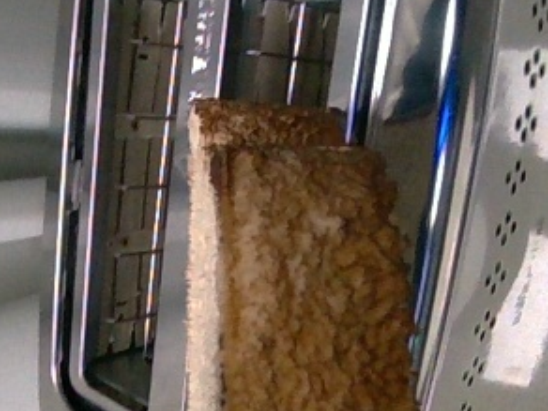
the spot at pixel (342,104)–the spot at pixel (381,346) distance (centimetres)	12.6
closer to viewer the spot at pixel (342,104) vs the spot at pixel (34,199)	spot at pixel (342,104)
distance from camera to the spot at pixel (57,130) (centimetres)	26.2
